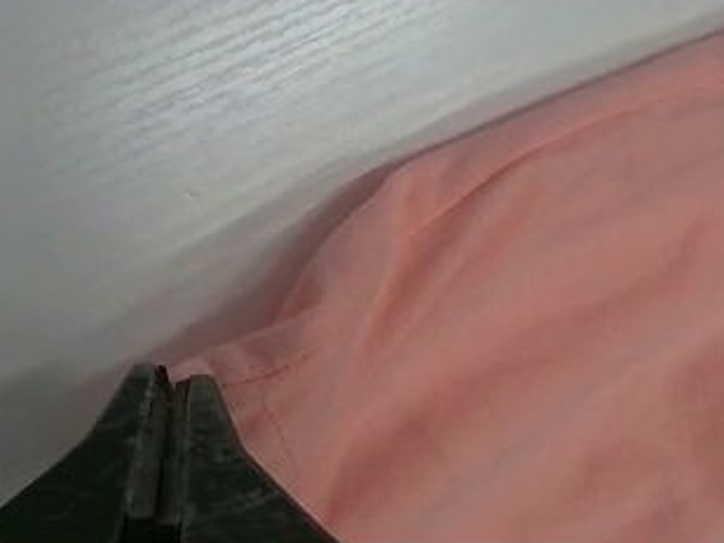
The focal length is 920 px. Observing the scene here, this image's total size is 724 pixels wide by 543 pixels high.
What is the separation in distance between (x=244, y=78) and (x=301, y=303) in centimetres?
4.3

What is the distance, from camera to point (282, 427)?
17.0 centimetres

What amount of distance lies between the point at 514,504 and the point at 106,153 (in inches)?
4.39

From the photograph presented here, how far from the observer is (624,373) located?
0.210 metres

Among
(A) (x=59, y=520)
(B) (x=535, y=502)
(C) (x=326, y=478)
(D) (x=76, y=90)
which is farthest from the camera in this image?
(B) (x=535, y=502)

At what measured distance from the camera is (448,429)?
0.625ft

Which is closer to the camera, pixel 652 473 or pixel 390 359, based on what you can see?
pixel 390 359

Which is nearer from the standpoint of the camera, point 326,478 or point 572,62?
point 326,478

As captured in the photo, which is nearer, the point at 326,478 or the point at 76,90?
the point at 76,90

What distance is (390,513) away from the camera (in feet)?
0.606

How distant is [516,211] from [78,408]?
0.096m

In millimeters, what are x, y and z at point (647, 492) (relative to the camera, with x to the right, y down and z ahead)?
(63, 50, 216)

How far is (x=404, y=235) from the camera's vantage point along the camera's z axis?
0.601 ft

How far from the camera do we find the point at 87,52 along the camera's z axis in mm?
153

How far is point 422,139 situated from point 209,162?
45 millimetres

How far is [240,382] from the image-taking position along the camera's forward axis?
0.166 m

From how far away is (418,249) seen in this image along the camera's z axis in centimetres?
18.6

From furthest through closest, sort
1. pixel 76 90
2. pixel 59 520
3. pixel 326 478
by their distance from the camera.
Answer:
pixel 326 478
pixel 76 90
pixel 59 520

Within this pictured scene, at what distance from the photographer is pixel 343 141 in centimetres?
17.8

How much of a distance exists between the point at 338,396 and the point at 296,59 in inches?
2.53

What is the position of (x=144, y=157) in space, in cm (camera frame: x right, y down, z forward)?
(-3.9, -2.0, 16.0)

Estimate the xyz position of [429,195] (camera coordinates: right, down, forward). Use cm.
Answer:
(1.3, -1.5, 18.6)
